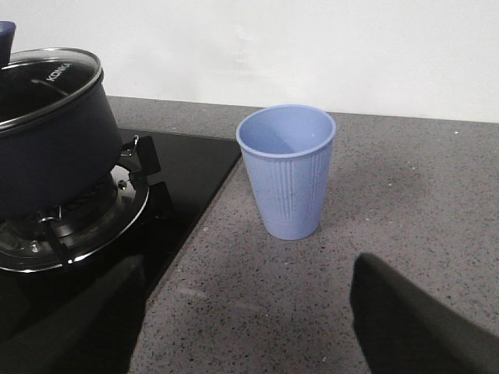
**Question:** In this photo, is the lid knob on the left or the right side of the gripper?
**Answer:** left

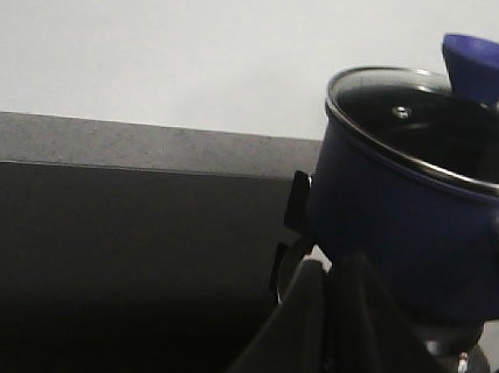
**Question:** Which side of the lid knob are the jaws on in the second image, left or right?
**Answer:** left

